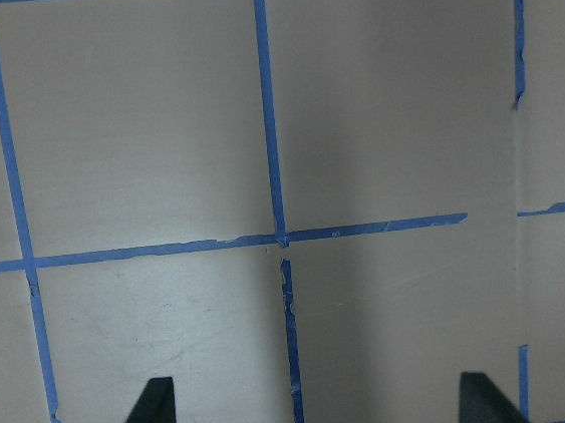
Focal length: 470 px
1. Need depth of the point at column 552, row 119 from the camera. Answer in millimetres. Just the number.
462
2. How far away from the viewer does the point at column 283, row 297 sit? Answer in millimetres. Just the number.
462
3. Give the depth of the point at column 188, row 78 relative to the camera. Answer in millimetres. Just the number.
429
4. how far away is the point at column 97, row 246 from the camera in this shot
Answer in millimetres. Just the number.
440
